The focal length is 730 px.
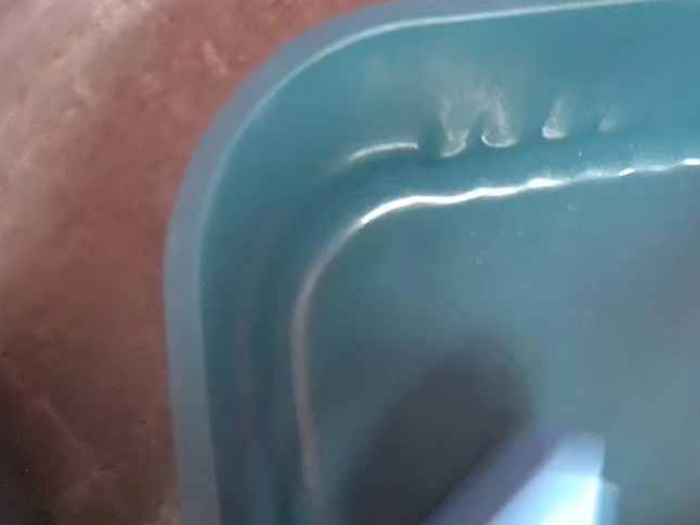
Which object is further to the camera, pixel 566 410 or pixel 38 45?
pixel 38 45

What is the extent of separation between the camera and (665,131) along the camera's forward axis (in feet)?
0.61

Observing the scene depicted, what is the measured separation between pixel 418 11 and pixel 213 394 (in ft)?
0.23

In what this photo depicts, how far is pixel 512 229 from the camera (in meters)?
0.19

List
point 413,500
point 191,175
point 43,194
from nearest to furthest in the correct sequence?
point 191,175, point 413,500, point 43,194

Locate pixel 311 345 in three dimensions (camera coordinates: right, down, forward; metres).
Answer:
(-0.008, 0.019, 0.182)

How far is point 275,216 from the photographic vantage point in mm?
160

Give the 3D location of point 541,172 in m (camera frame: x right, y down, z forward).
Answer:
(0.052, -0.023, 0.192)

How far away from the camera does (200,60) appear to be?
8.19 inches

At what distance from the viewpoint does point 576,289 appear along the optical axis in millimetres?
188

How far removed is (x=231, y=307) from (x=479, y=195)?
80mm

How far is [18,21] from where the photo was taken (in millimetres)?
211

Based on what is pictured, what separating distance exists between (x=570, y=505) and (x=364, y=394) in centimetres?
5.7

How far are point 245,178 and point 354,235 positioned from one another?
0.184ft

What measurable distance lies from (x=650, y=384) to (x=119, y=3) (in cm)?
16.8

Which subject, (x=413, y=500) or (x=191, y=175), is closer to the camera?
(x=191, y=175)

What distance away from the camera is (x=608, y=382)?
183mm

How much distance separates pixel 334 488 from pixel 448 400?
0.03 m

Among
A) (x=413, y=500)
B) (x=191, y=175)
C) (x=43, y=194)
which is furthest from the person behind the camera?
(x=43, y=194)

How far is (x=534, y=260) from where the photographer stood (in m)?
0.19

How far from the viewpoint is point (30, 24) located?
21.1 cm

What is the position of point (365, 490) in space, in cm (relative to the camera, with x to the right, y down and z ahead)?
(0.5, 5.0, 17.5)

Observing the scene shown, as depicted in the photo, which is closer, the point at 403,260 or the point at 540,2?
the point at 540,2
